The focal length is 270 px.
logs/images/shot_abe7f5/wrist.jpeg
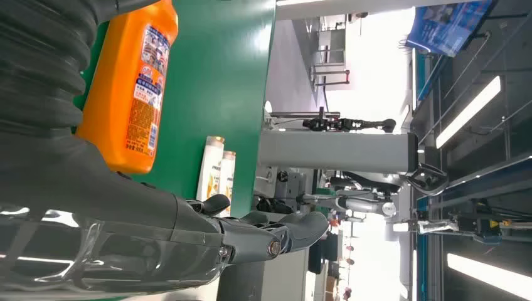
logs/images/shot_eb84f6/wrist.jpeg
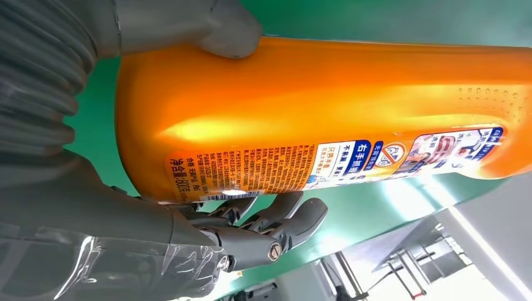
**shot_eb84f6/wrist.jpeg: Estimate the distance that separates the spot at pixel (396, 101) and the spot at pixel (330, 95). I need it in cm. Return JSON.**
{"value_cm": 4}

